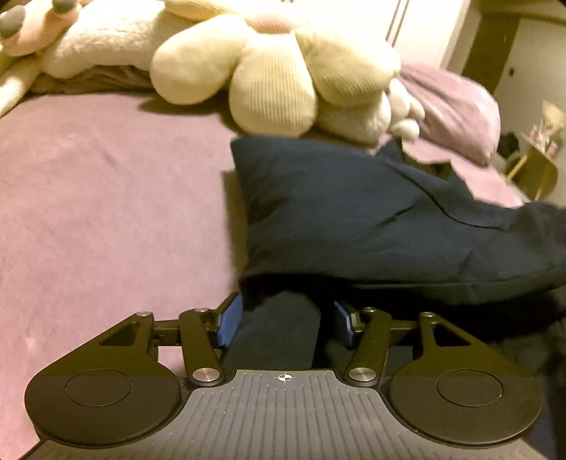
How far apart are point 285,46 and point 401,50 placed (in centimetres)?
173.5

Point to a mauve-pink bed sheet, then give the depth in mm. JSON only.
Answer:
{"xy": [106, 195], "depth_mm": 229}

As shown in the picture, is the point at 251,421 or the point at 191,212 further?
the point at 191,212

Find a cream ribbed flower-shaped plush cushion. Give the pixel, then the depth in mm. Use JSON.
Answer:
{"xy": [276, 71], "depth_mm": 358}

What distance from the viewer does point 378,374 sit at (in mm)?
61

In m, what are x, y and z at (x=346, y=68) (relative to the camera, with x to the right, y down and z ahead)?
(0.098, -0.258, 0.348)

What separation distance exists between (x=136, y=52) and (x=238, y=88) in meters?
0.28

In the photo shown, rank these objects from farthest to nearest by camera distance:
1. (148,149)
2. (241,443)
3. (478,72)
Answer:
1. (478,72)
2. (148,149)
3. (241,443)

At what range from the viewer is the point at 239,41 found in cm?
36.0

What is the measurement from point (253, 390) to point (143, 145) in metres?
0.35

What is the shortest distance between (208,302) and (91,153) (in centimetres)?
27.7

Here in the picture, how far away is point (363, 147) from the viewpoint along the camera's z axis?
449 millimetres

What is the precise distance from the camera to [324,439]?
0.04 meters

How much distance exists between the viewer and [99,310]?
0.15 metres

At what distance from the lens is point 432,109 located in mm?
580

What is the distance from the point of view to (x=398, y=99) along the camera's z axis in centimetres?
51.8

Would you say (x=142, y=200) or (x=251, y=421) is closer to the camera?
(x=251, y=421)

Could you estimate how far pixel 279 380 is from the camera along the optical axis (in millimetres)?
61

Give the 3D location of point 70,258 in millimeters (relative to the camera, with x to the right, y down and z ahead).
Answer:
(-177, 20, 166)
